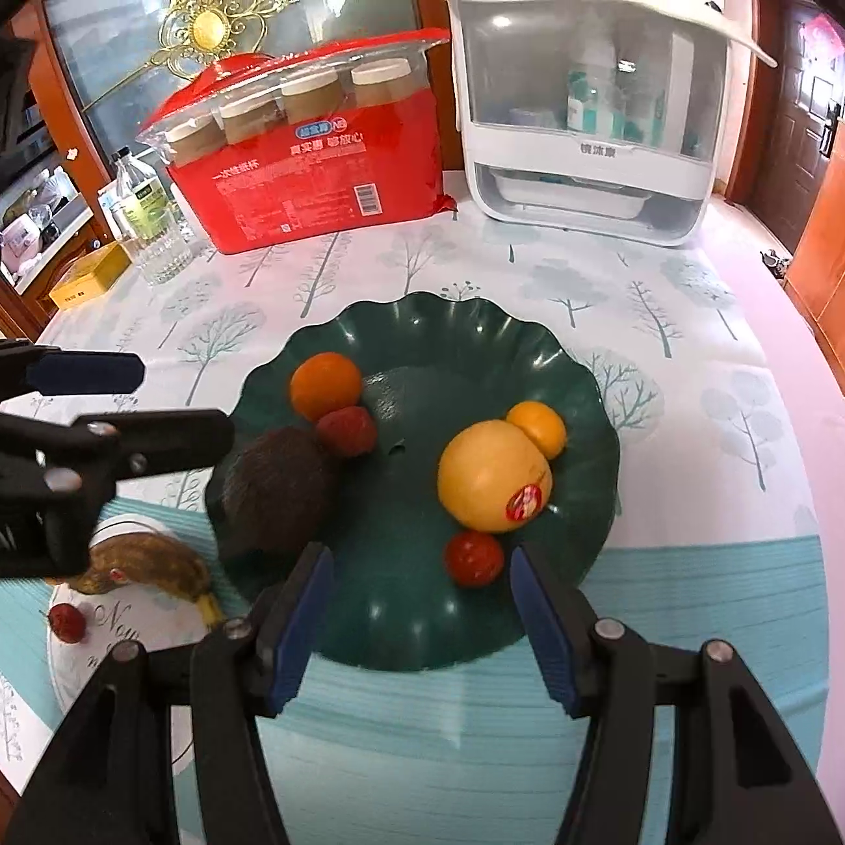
the large yellow pomelo near 493,476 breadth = 50 mm.
the bumpy red fruit near 346,432 width, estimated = 31 mm.
direct distance the bumpy red fruit near 346,432–the large yellow pomelo near 493,476 = 84 mm.
larger camera distance the large yellow pomelo near 493,476 or the plate near 439,364 = The plate.
the bumpy red fruit near 346,432 z distance from camera = 211 mm.
